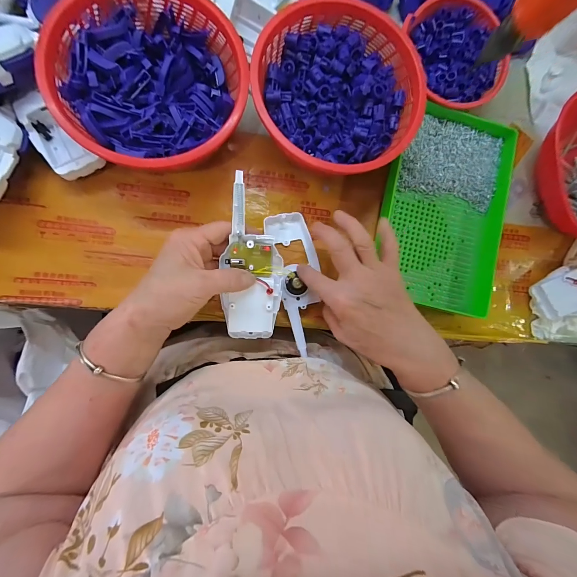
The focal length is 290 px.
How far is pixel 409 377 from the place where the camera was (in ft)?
0.898

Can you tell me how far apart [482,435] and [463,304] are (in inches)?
5.99

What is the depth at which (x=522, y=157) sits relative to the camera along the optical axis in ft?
1.347

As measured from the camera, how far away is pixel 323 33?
31.0 centimetres

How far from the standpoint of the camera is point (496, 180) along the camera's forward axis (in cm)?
37.2

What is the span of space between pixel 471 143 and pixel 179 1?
36.5 cm

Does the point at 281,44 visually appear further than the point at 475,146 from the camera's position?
No

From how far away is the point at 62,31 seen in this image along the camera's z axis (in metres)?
0.267

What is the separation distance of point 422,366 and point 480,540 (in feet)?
0.405

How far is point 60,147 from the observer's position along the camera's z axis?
0.316 meters

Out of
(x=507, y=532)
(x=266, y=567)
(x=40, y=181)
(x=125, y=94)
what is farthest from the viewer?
(x=40, y=181)

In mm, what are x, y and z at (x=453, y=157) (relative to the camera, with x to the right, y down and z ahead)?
(208, -165, 364)

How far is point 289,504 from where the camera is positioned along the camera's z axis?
6.95 inches

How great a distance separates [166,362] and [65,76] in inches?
12.07

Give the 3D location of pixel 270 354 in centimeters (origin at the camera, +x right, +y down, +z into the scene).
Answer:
(-2.2, 7.8, 34.3)

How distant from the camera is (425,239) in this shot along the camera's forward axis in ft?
1.209

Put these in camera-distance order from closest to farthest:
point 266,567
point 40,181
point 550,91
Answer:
point 266,567 → point 40,181 → point 550,91

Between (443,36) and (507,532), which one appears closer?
(507,532)

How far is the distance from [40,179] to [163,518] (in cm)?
36.2

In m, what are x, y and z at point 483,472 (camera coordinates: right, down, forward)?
(0.180, 0.170, 0.267)

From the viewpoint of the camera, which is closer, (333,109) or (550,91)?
(333,109)

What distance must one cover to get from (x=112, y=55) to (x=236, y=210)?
7.72 inches

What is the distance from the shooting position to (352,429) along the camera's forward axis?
0.712ft
